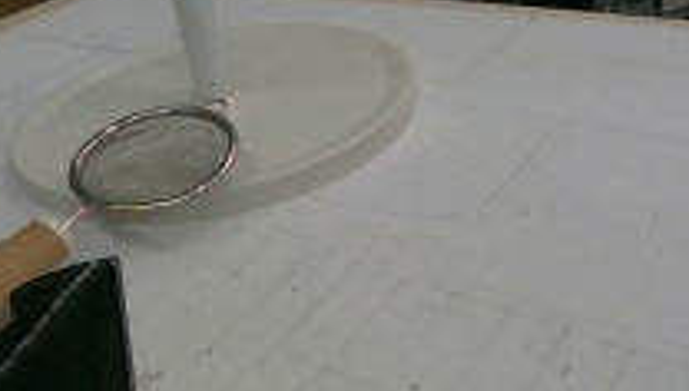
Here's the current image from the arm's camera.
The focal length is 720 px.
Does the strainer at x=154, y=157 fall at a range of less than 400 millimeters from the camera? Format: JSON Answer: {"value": true}
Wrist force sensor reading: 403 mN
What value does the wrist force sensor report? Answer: 403 mN
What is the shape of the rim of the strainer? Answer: The rim of the strainer is round.
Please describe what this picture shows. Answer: The picture shows a metal mesh strainer with a wooden handle beside the broad base of a white stand on a pale, marked surface, with a dark object at the lower left.
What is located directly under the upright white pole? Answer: A flat white base is directly under the pole.
